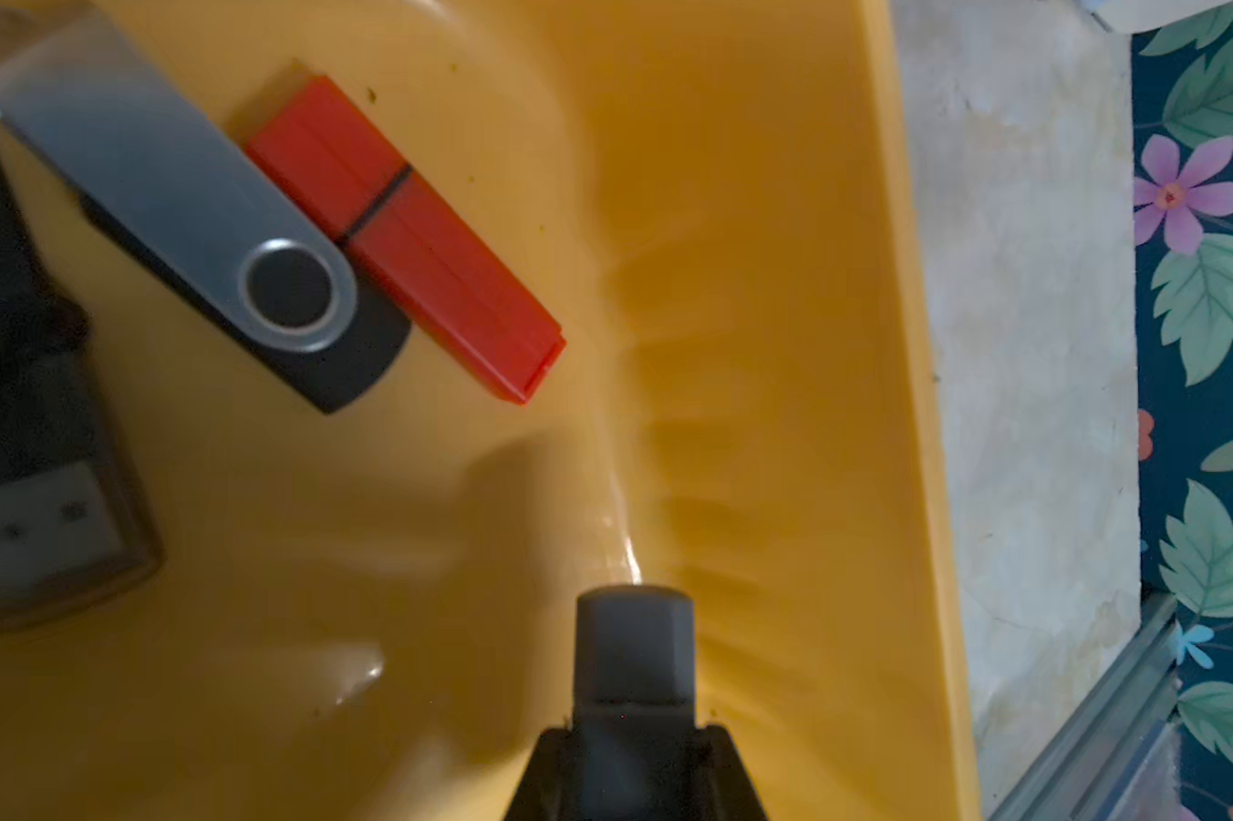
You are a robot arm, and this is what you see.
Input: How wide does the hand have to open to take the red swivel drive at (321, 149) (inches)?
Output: Approx. 0.7 inches
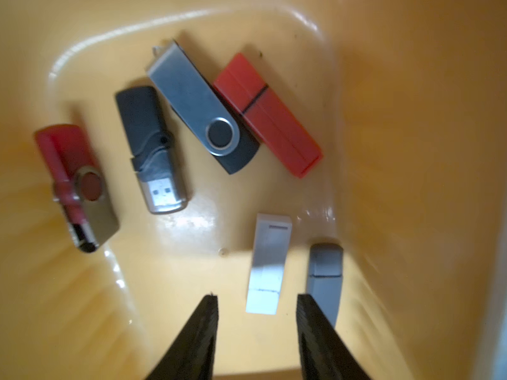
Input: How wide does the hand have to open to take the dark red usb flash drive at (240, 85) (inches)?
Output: Approx. 0.6 inches
